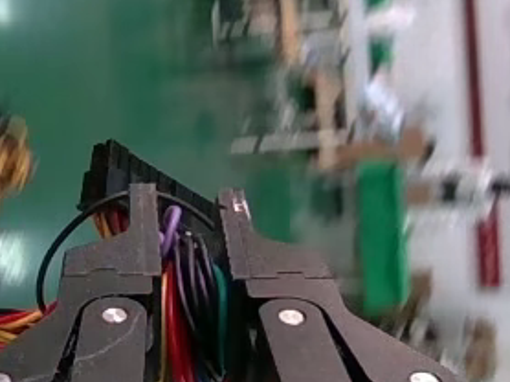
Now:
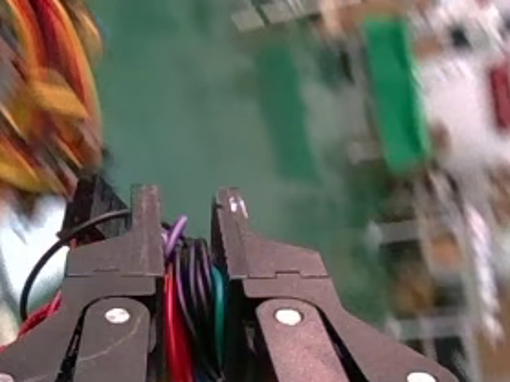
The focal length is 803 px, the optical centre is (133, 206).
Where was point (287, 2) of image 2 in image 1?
[284, 135]
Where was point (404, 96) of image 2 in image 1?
[390, 238]
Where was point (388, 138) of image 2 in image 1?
[370, 277]
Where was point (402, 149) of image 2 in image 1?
[382, 290]
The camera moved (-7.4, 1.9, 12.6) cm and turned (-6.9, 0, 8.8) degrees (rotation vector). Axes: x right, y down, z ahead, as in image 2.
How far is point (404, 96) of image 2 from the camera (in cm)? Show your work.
Match in image 1: (390, 238)
Lens distortion: small
Corrected for the turn = (390, 238) rotated by (6.9, 0, -8.8) degrees = (386, 102)
Disparity in x = 386 - 404 = -18 px
Pixels from centre = 386 - 133 = 253 px
Depth = (focal length * move right - pixels from centre * move ahead) / disparity = (803 * (-7.4) - 253 * 12.6) / (-18) = (-5942.2 - 3187.8) / (-18) = -9130 / (-18) = 507.2 cm
